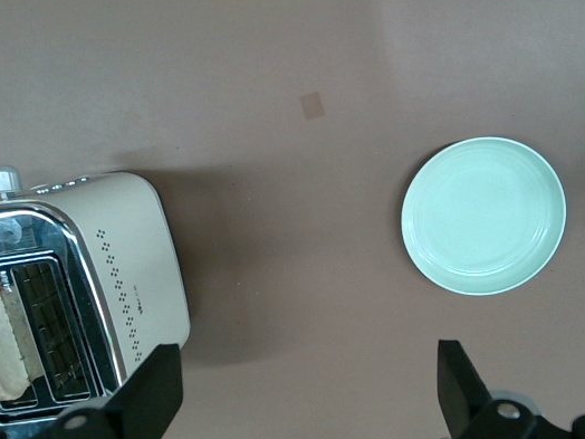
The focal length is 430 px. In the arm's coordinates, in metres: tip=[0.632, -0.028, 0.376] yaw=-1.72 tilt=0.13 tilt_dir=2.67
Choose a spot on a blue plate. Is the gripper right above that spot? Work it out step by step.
Blue plate: pixel (483, 213)
Going straight down, the gripper lands at: (343, 173)
Gap right in the picture ≈ 0.174 m
Gap up in the picture ≈ -0.054 m
Picture right, in the arm's axes = (cos(yaw), sin(yaw)) = (cos(-1.72), sin(-1.72)) = (-0.149, -0.989)
Picture up, in the arm's axes = (-sin(yaw), cos(yaw)) = (0.989, -0.149)
Move = gap right * picture right + gap up * picture up = 0.174 * (-0.149, -0.989) + (-0.054) * (0.989, -0.149) = (-0.079, -0.164) m
Target = tip + move = (0.632, -0.028) + (-0.079, -0.164) = (0.553, -0.192) m
Distance to move = sqrt((-0.079)^2 + (-0.164)^2) = 0.182 m
Lined up (within 0.02 m)? 0.182 >= 0.02, so no
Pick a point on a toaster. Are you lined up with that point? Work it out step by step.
Toaster: pixel (82, 245)
Going straight down, the gripper lands at: (343, 173)
Gap right in the picture ≈ -0.227 m
Gap up in the picture ≈ -0.030 m
Picture right, in the arm's axes = (cos(yaw), sin(yaw)) = (cos(-1.72), sin(-1.72)) = (-0.149, -0.989)
Picture up, in the arm's axes = (-sin(yaw), cos(yaw)) = (0.989, -0.149)
Move = gap right * picture right + gap up * picture up = -0.227 * (-0.149, -0.989) + (-0.030) * (0.989, -0.149) = (0.004, 0.229) m
Target = tip + move = (0.632, -0.028) + (0.004, 0.229) = (0.636, 0.201) m
Distance to move = sqrt(0.004^2 + 0.229^2) = 0.229 m
Lined up (within 0.02 m)? 0.229 >= 0.02, so no
